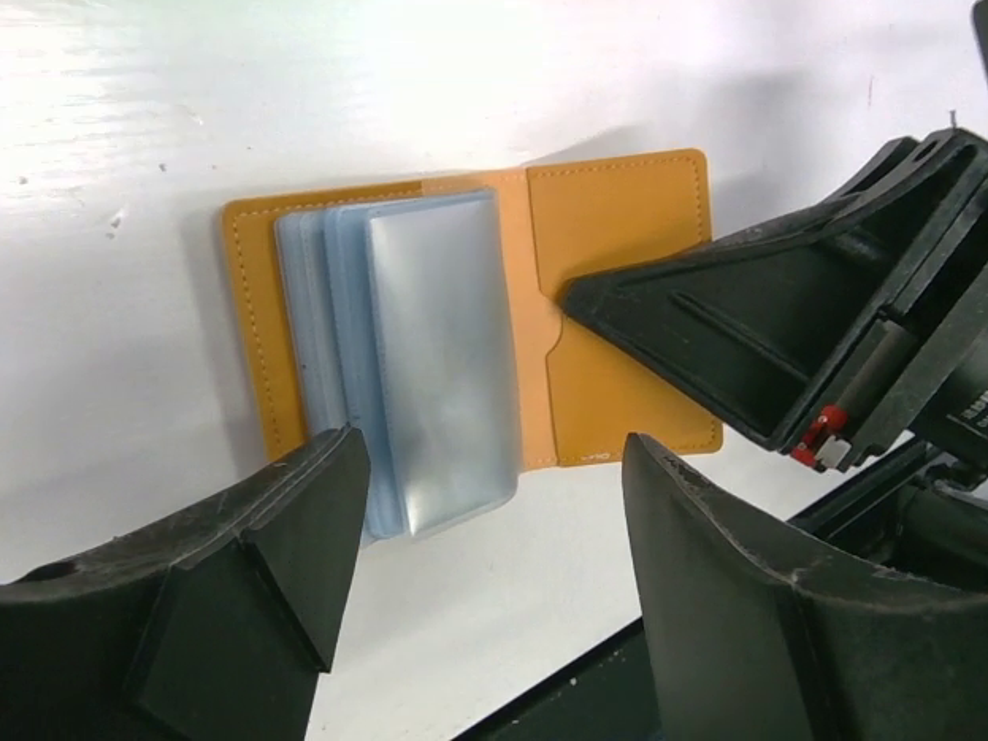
> How far does the hand have to reach forward to get level with the card holder @ (595, 216) in cm? Return JSON.
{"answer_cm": 9.2}
> aligned with the card holder @ (595, 216) within 2 cm? Return JSON.
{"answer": false}
